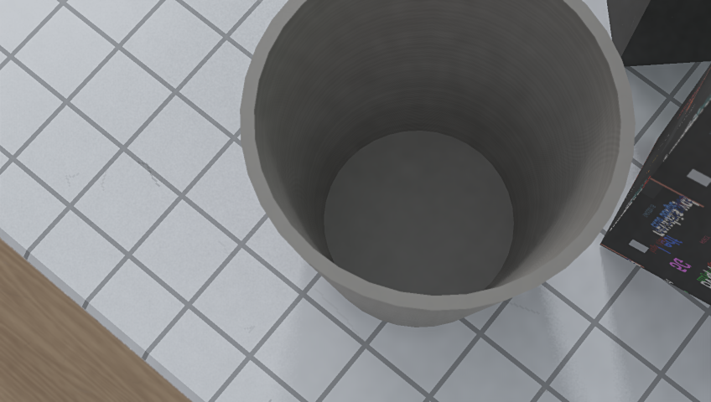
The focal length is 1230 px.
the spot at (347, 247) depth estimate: 33.6cm
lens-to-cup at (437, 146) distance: 34.4cm
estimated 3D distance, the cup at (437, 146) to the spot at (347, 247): 3.8cm
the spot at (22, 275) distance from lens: 120.9cm
